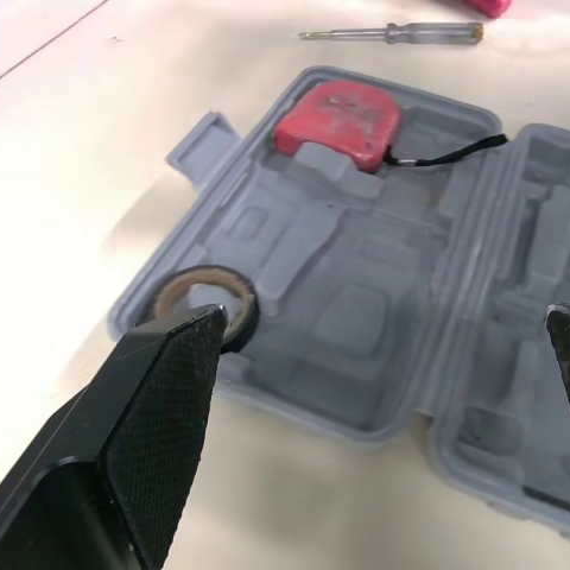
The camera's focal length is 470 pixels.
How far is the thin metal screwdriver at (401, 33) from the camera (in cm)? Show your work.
True size ≈ 13.1 cm
Edge pixels: (299, 33), (482, 33)
Size in the image = 482 − 299 = 183 px
Depth = focal length × true size / size in the image = 470 × 13.1 / 183 = 33.6 cm
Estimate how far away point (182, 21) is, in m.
0.34
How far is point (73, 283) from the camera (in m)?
0.21
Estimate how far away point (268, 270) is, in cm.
20.2
